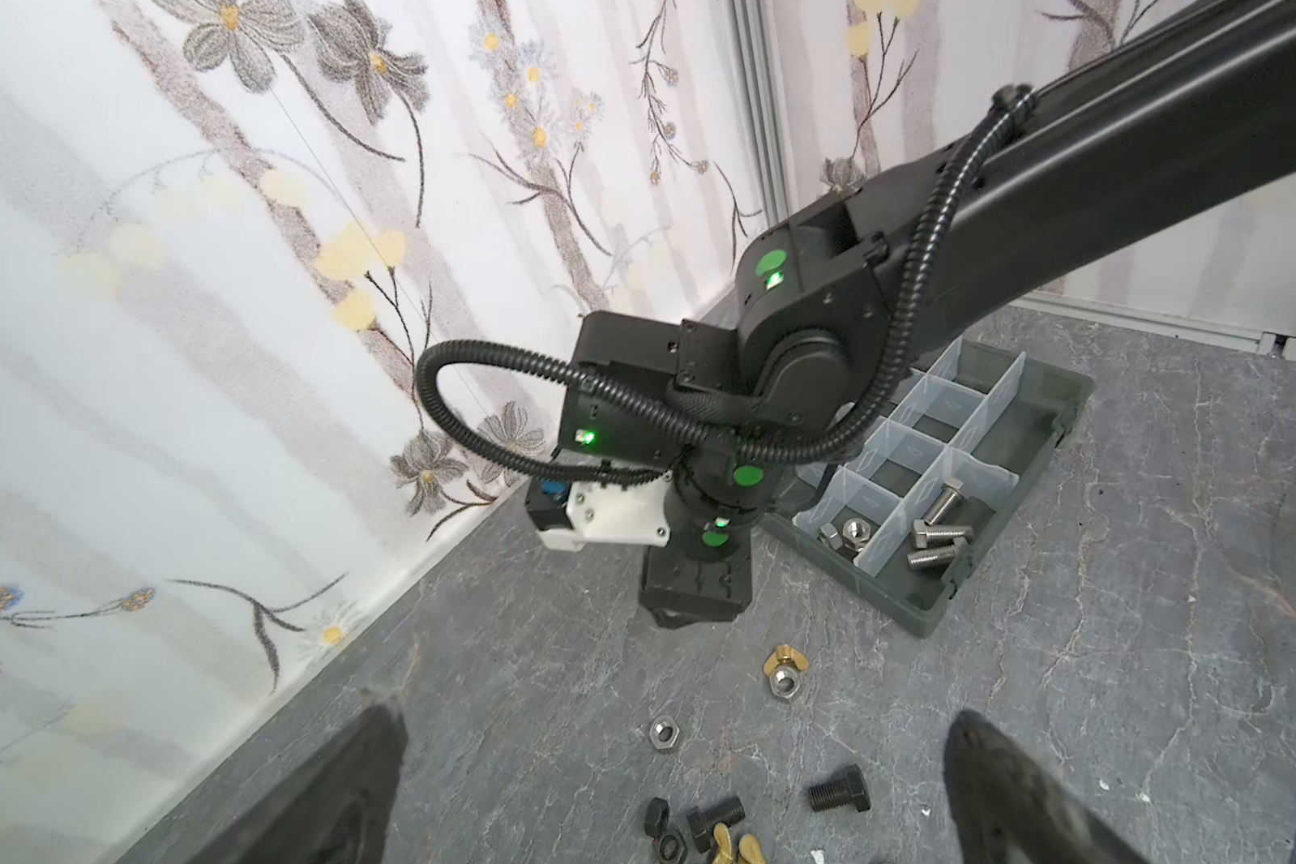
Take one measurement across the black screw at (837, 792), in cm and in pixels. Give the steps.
Physical size ≈ 4.1 cm
Edges: (808, 800), (865, 786)
Size in pixels = √((865 − 808)² + (800 − 786)²) = 59 px
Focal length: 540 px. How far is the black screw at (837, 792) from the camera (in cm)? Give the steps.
Depth = focal length × physical size / size in pixels = 540 × 4.1 / 59 = 37.5 cm
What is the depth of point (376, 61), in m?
0.502
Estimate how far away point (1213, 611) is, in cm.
40.0
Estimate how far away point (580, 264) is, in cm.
71.5
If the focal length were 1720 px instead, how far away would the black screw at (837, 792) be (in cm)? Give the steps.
Depth = focal length × physical size / size in pixels = 1720 × 4.1 / 59 = 119.5 cm
